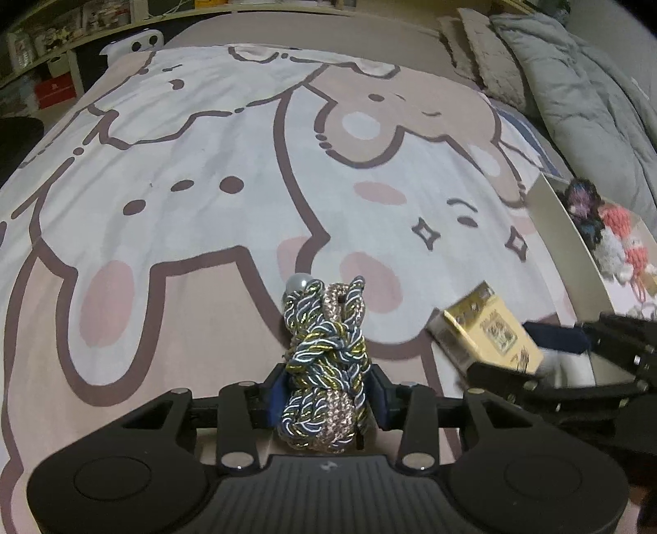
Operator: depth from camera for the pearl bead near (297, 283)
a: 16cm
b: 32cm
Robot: a: 16cm
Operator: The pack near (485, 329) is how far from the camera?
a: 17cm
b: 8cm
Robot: a: 17cm
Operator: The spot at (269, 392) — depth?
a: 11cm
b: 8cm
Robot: a: 11cm
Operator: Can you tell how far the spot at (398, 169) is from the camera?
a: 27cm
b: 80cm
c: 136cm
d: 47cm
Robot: a: 27cm
